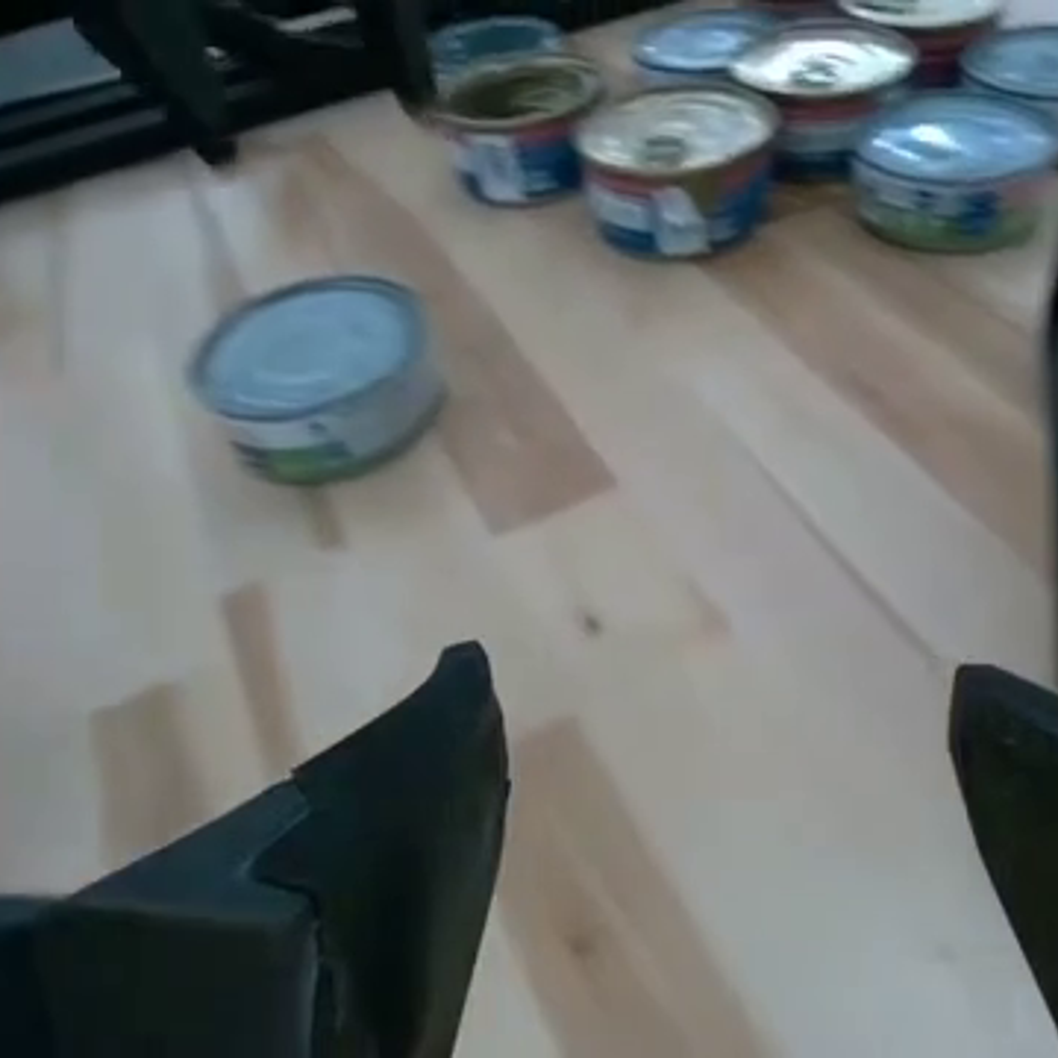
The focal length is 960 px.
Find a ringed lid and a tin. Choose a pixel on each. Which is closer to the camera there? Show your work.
Ringed lid: pixel (315, 339), depth ≈ 34.5 cm
Tin: pixel (953, 160), depth ≈ 38.7 cm
Depths: 34.5 < 38.7
Closer to the camera: ringed lid
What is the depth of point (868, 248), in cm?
40.8
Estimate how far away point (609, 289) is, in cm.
40.7
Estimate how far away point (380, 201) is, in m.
0.485
